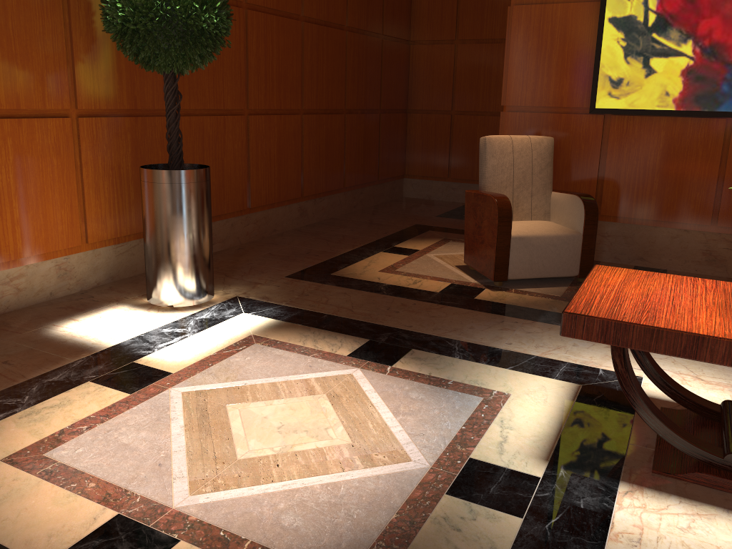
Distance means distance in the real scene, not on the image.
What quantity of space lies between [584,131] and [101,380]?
378cm

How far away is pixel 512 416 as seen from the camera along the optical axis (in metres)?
2.46

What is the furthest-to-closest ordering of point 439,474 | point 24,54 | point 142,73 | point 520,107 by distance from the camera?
point 520,107 > point 142,73 > point 24,54 > point 439,474

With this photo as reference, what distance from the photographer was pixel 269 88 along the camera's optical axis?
17.2 feet

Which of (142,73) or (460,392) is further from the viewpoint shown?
(142,73)

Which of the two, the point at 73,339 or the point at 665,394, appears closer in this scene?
the point at 665,394

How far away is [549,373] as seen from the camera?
2867 mm

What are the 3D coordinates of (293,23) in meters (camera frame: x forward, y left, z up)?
(5.44, 0.62, 1.93)

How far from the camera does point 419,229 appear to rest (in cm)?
605

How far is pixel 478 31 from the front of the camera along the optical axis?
719 centimetres

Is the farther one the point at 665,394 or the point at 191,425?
the point at 665,394

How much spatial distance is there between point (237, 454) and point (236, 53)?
351 centimetres

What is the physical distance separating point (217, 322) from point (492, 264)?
1.82 metres

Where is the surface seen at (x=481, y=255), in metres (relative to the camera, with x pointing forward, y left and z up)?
(4.33, -0.79, -0.04)

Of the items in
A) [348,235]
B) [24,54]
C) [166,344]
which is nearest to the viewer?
[166,344]

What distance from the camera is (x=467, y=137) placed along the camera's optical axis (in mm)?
7481

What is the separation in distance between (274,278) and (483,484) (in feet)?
8.27

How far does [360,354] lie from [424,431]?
76cm

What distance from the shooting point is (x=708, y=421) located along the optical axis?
2.37 m

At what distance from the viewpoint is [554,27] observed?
4764mm

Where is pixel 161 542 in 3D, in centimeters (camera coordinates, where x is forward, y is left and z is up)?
(172, 56, -80)

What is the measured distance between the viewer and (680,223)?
4643 mm

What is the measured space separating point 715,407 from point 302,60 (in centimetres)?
441
